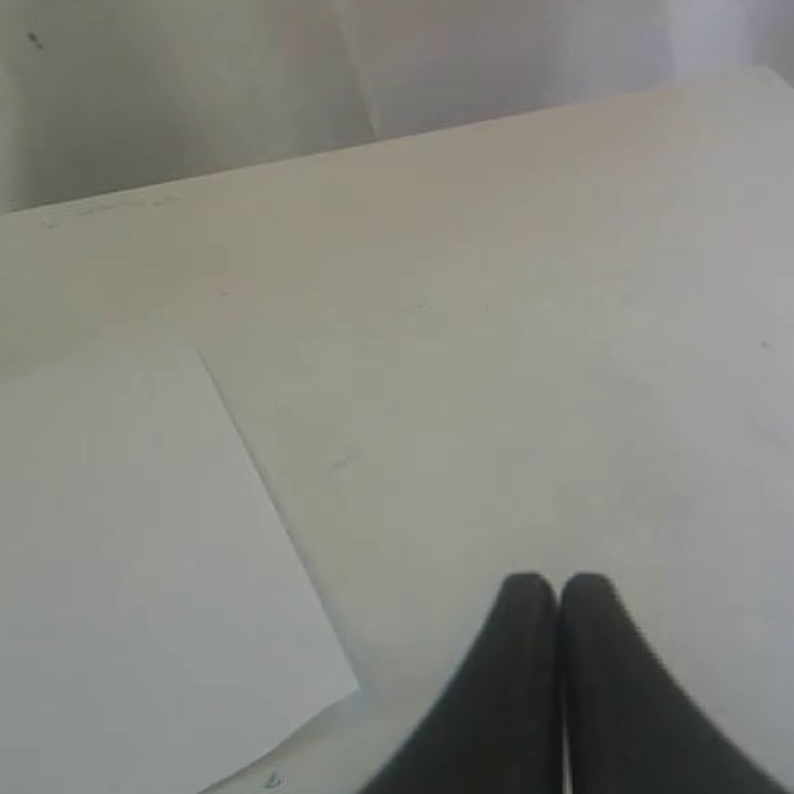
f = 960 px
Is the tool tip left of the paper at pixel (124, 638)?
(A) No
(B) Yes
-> (A)
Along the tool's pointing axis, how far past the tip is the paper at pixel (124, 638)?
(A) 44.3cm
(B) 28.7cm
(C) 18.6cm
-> (C)
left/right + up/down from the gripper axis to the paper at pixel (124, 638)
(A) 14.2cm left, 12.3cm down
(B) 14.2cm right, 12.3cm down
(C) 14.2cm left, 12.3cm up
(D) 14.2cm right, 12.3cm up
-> (A)
